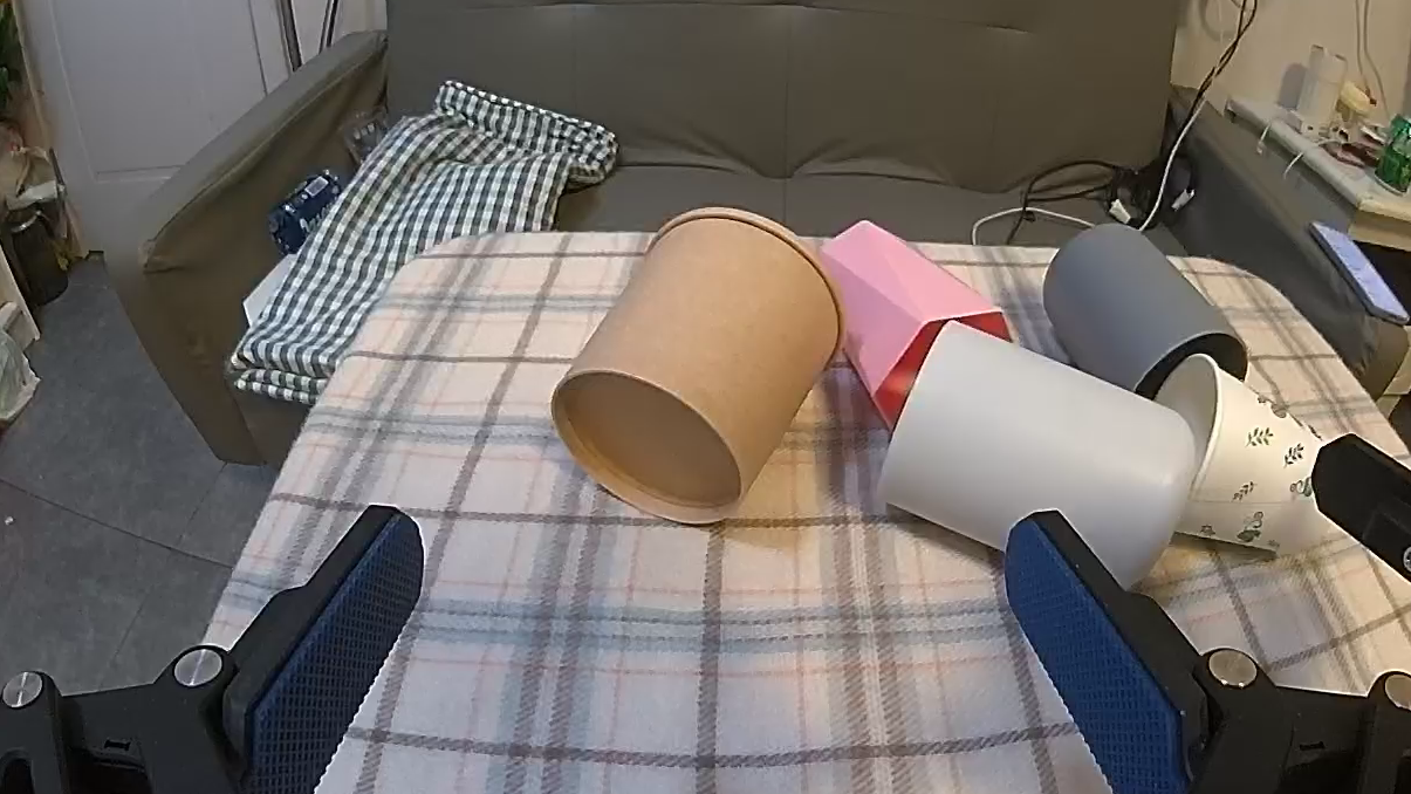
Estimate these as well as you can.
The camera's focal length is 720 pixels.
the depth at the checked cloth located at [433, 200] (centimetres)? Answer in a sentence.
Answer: The camera is separated from the checked cloth located at [433, 200] by 75.7 centimetres.
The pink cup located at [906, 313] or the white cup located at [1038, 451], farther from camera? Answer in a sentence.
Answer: Comparing the pink cup located at [906, 313] with the white cup located at [1038, 451], the object at greater depth is the pink cup.
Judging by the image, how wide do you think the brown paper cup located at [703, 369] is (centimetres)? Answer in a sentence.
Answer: The real-world width of the brown paper cup located at [703, 369] is close to 7.3 centimetres.
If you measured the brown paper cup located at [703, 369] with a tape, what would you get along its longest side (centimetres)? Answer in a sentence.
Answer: In real life, the brown paper cup located at [703, 369] is about 11.8 centimetres long.
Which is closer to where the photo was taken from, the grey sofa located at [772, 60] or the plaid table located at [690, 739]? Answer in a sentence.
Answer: Between the plaid table located at [690, 739] and the grey sofa located at [772, 60], the nearer to the camera turns out to be the plaid table.
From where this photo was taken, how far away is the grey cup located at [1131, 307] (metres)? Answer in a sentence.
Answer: From the lens, the grey cup located at [1131, 307] is about 0.276 metres away.
